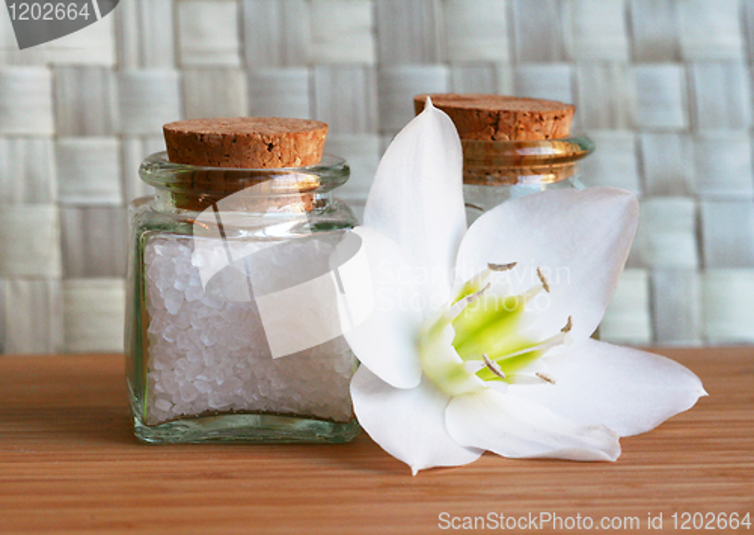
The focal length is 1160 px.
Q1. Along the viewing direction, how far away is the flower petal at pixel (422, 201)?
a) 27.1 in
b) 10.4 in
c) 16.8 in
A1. b

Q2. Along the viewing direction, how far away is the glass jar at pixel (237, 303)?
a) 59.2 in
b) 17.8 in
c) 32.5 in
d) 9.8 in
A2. d

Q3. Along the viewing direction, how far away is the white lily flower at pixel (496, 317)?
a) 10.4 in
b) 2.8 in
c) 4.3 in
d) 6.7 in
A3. a

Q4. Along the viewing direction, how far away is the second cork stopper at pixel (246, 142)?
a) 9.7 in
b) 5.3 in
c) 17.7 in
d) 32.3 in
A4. a

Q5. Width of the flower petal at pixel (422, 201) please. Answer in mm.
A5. 21 mm

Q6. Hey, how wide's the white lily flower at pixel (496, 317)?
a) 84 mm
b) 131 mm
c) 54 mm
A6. a

